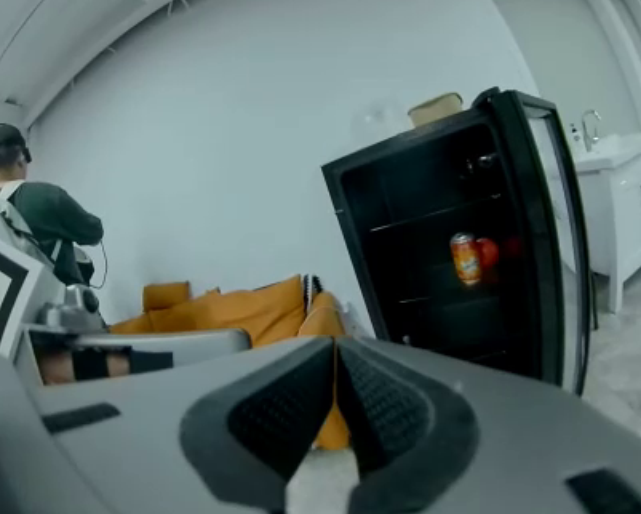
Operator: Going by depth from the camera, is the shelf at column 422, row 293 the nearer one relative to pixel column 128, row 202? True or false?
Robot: True.
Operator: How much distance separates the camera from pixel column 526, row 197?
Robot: Depth: 0.31 m.
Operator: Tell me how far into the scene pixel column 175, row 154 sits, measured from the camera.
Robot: Around 1.25 m.
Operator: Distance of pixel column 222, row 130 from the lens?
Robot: 1.18 m from the camera.
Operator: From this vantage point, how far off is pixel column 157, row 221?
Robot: Roughly 1.35 m from the viewpoint.
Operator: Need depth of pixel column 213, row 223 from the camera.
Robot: Maybe 1.30 m.
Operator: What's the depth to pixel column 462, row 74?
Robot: Around 0.95 m.
